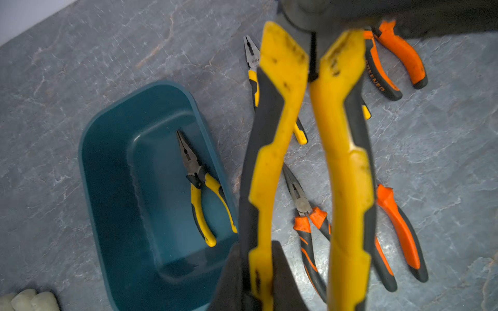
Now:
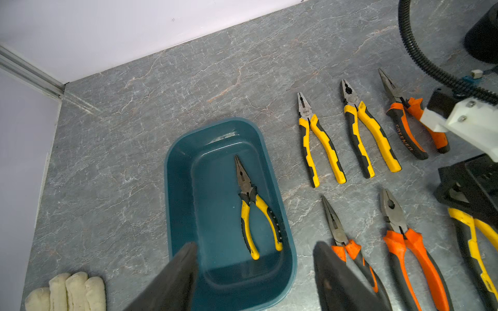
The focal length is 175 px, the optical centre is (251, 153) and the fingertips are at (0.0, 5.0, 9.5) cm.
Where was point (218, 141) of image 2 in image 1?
[152, 115]
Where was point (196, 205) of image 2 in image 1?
[139, 197]
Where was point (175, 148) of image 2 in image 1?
[92, 132]
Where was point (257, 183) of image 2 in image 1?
[205, 160]
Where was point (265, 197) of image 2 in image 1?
[216, 175]
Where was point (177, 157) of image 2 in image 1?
[99, 143]
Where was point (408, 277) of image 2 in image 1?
[378, 237]
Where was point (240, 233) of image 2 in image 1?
[193, 220]
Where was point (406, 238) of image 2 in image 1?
[376, 196]
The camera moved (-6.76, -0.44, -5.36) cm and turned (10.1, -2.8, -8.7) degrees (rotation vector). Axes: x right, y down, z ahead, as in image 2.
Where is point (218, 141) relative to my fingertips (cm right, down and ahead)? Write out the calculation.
In image 1: (152, 115)
Lens distortion: small
Without the rotation = (152, 115) rotated by (-10.1, 2.8, 8.7) degrees = (170, 134)
Shift in x = 170 - 218 = -48 px
Pixels from centre = 170 - 251 = -81 px
Depth = (focal length · move right - pixels from centre · move ahead) / shift = (175 · (-6.76) - (-81) · (-5.36)) / (-48) = (-1183 - 434.16) / (-48) = -1617.16 / (-48) = 33.7 cm
Right of the camera ≈ -6.2 cm
Down from the camera ≈ -2.2 cm
Offset = (right, down, depth) - fingertips = (-6.2, -2.2, 33.7) - (0.0, 5.0, 9.5) = (-6.2, -7.2, 24.2) cm
Between the fingers? no
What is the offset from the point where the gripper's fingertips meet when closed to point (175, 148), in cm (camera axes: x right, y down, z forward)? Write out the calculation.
In image 1: (92, 132)
Lens distortion: small
Without the rotation = (92, 132) rotated by (-10.1, 2.8, 8.7) degrees = (112, 141)
Shift in x = 112 - 175 = -63 px
Pixels from centre = 112 - 251 = -139 px
Depth = (focal length · move right - pixels from centre · move ahead) / shift = (175 · (-6.76) - (-139) · (-5.36)) / (-63) = (-1183 - 745.04) / (-63) = -1928.04 / (-63) = 30.6 cm
Right of the camera ≈ -13.1 cm
Down from the camera ≈ -0.8 cm
Offset = (right, down, depth) - fingertips = (-13.1, -0.8, 30.6) - (0.0, 5.0, 9.5) = (-13.1, -5.8, 21.1) cm
Between the fingers? no
